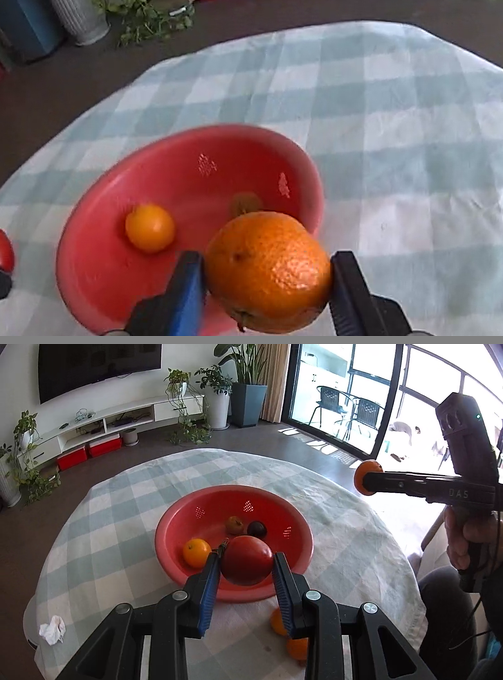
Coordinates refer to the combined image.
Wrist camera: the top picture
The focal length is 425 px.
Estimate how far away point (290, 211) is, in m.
0.307
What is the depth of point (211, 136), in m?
0.351
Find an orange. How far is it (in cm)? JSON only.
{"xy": [269, 281], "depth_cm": 10.5}
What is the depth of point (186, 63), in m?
0.590
